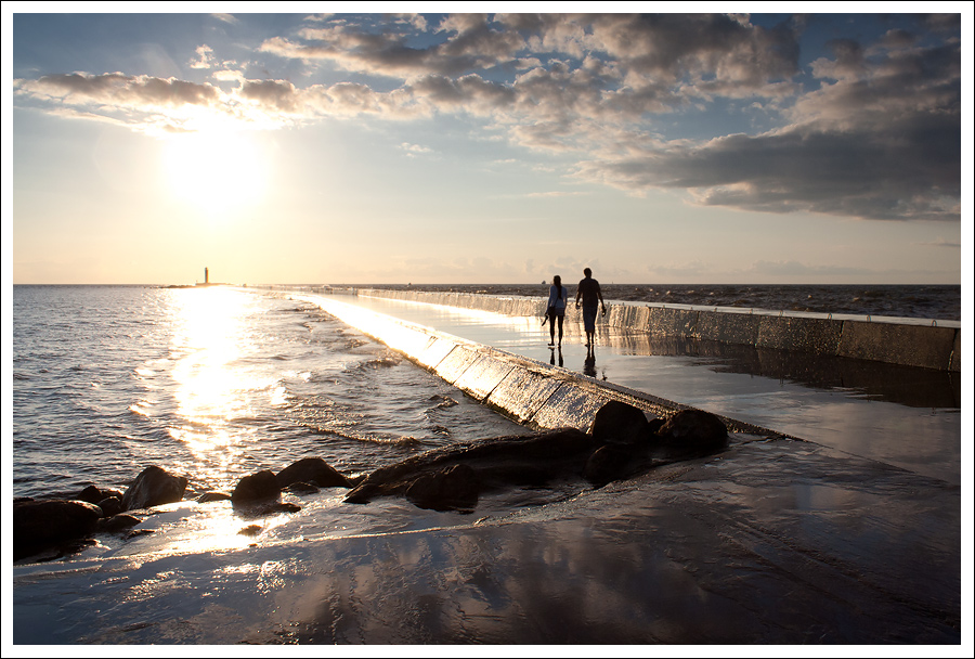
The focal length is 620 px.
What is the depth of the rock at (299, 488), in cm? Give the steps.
Edges: (284, 488), (319, 488)
Real span ≈ 32.7 cm
Span in pixels = 319 - 284 = 35 px
Depth = focal length × real span / span in pixels = 620 × 32.7 / 35 = 579.3 cm
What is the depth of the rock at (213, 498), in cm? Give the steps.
Edges: (196, 500), (230, 496)
Real span ≈ 32.8 cm
Span in pixels = √((230 - 196)² + (500 - 496)²) = 34 px
Depth = focal length × real span / span in pixels = 620 × 32.8 / 34 = 598.1 cm
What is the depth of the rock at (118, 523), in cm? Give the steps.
Edges: (95, 527), (141, 521)
Real span ≈ 38.1 cm
Span in pixels = √((141 - 95)² + (527 - 521)²) = 46 px
Depth = focal length × real span / span in pixels = 620 × 38.1 / 46 = 513.5 cm
